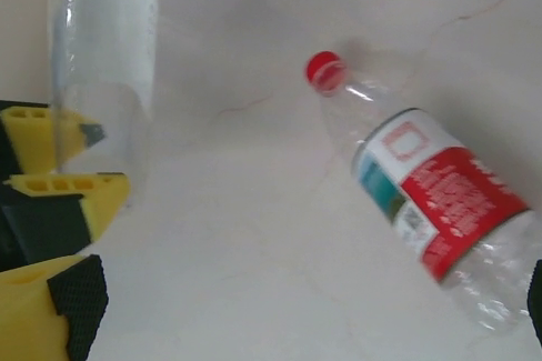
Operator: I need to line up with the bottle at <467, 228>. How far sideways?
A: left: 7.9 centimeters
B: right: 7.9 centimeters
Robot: B
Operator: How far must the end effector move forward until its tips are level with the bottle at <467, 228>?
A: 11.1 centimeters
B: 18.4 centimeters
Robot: A
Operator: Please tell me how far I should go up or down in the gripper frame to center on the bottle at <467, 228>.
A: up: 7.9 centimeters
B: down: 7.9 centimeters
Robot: B
